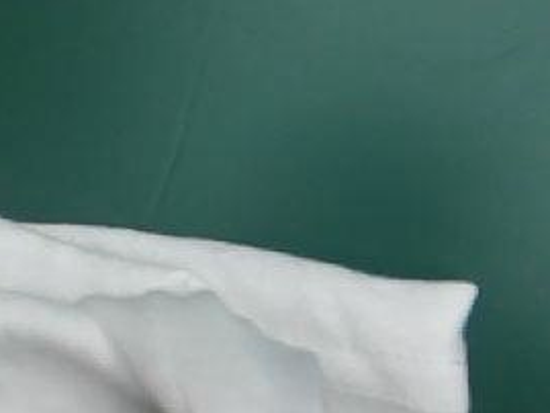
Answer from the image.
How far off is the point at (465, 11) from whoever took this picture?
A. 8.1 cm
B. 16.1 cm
B
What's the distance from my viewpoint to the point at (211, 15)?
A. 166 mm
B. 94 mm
A
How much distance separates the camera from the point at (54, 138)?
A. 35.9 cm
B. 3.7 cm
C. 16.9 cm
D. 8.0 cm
C
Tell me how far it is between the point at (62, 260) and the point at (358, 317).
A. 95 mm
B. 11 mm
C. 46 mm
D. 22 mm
C
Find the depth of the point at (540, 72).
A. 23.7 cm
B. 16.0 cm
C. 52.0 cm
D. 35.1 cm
B
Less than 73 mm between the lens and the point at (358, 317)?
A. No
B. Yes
A
